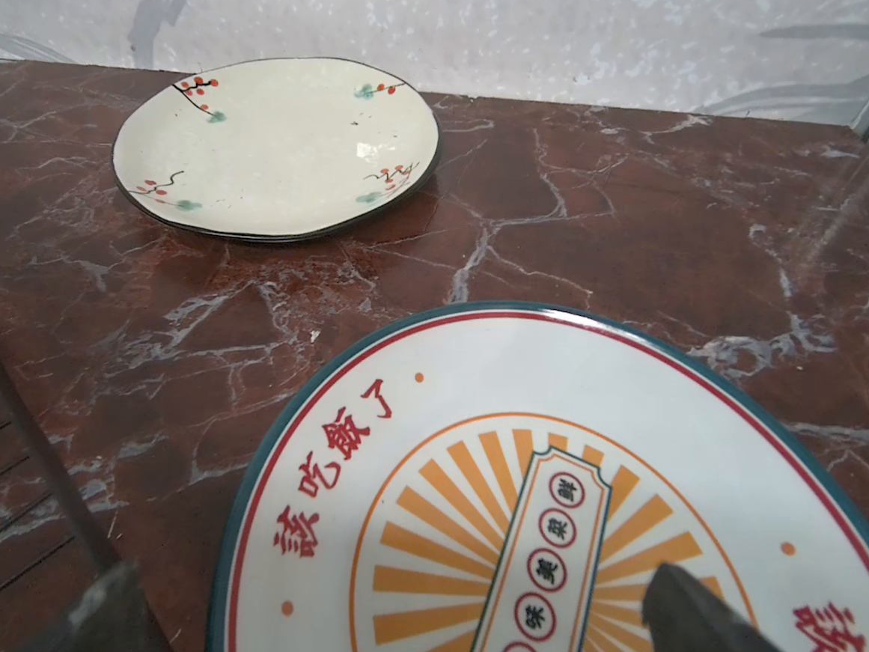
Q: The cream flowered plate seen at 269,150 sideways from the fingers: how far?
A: Centering the tool tip on the cream flowered plate seen at 269,150 calls for a sideways translation of 8.1 centimetres to the left.
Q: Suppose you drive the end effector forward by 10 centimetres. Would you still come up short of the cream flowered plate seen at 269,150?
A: yes
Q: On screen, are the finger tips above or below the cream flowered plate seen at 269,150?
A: The finger tips appear below the cream flowered plate seen at 269,150 in the picture.
